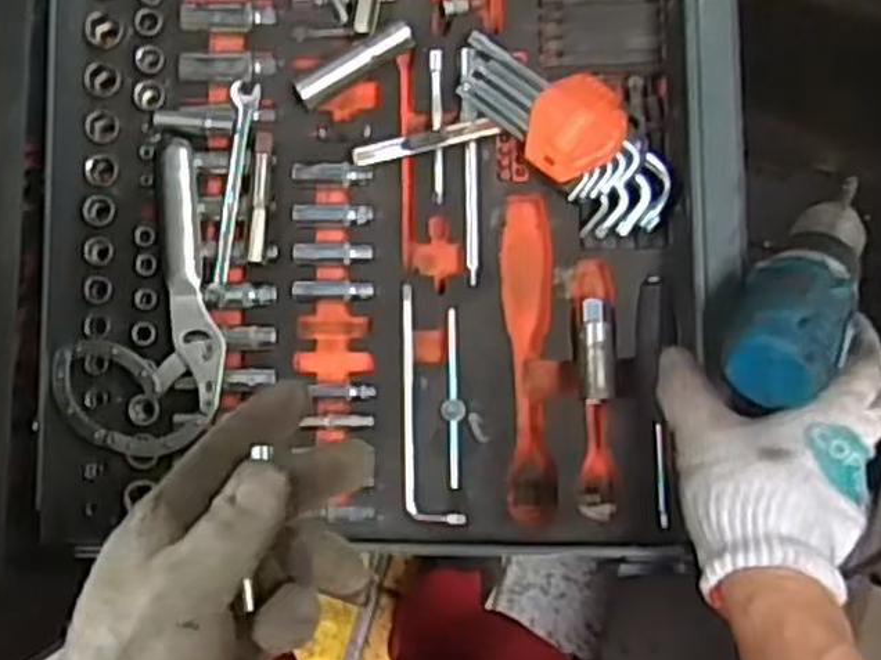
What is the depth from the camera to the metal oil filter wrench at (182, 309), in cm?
60.6
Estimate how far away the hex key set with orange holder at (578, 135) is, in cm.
58.3
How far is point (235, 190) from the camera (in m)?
0.608
